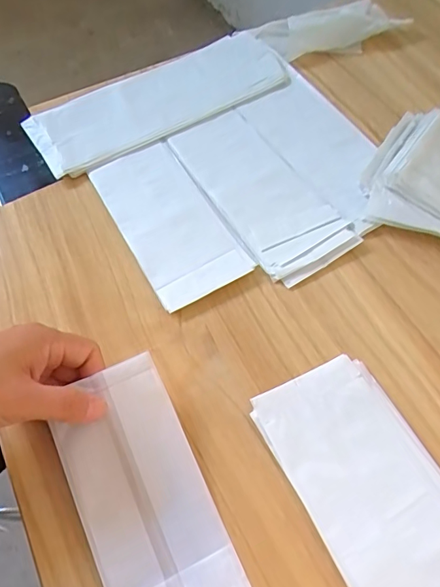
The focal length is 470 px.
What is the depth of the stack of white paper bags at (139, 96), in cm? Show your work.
Opposite edges: (39, 152), (278, 55)
True size ≈ 26.3 cm
Size in pixels = √((278 - 39)² + (152 - 55)²) = 258 px
Distance = focal length × true size / size in pixels = 470 × 26.3 / 258 = 47.9 cm
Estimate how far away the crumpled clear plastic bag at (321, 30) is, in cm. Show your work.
Opposite edges: (276, 52), (410, 19)
True size ≈ 15.5 cm
Size in pixels = √((410 - 276)² + (52 - 19)²) = 138 px
Distance = focal length × true size / size in pixels = 470 × 15.5 / 138 = 52.8 cm
